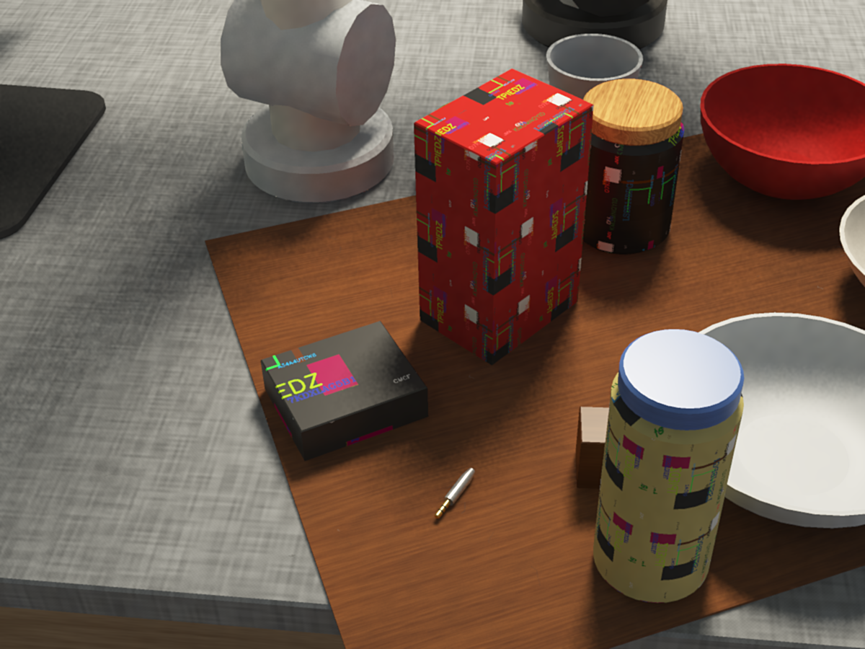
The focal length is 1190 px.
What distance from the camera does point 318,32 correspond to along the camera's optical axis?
88.4cm

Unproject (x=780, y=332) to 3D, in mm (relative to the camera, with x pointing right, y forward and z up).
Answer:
(227, 779, -5)

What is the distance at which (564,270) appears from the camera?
82.4cm

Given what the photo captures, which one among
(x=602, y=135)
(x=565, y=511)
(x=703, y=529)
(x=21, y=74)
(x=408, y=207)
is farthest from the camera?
(x=21, y=74)

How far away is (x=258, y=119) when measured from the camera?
994mm

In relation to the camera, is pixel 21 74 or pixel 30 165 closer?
pixel 30 165

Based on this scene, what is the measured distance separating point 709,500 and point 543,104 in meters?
0.280

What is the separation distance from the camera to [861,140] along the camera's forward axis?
0.967 metres

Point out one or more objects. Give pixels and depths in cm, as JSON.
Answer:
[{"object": "bowl", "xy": [799, 418], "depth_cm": 76.3}, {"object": "jar", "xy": [667, 463], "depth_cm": 58.3}]

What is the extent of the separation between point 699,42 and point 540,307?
461 millimetres

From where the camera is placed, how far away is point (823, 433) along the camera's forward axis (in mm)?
752

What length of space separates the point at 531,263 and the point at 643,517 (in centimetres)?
22.6

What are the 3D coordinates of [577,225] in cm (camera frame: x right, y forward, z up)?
(9.9, 80.8, 6.7)

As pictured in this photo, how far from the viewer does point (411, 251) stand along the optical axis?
0.909m

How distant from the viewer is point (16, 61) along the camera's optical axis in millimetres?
1149

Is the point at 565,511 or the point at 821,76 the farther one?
the point at 821,76

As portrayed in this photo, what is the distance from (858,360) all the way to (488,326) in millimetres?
239

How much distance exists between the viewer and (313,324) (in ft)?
2.776
